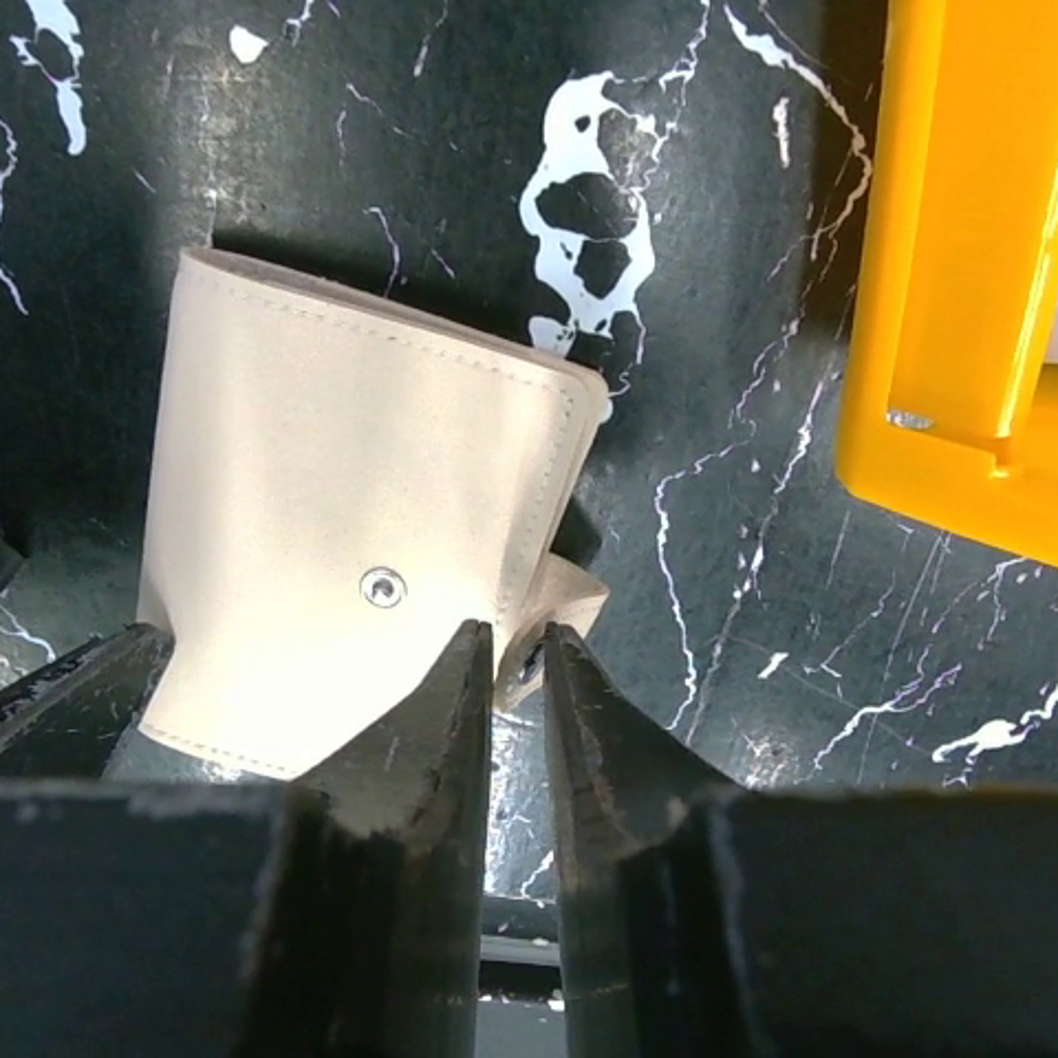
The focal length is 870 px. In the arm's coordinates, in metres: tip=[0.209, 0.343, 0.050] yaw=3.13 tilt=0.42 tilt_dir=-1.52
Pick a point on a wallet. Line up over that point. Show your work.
Wallet: pixel (369, 463)
Going straight down, the gripper lands at: (524, 602)
Gap right in the picture ≈ -0.027 m
Gap up in the picture ≈ 0.028 m
Picture right, in the arm's axes = (cos(yaw), sin(yaw)) = (cos(3.13), sin(3.13)) = (-1.000, 0.012)
Picture up, in the arm's axes = (-sin(yaw), cos(yaw)) = (-0.012, -1.000)
Move = gap right × picture right + gap up × picture up = -0.027 × (-1.000, 0.012) + 0.028 × (-0.012, -1.000) = (0.027, -0.028) m
New position = tip + move = (0.209, 0.343) + (0.027, -0.028) = (0.236, 0.315) m
Length of the move = √(0.027² + (-0.028)²) = 0.039 m
Lined up before moving (within 0.02 m)? 0.039 ≥ 0.02, so no
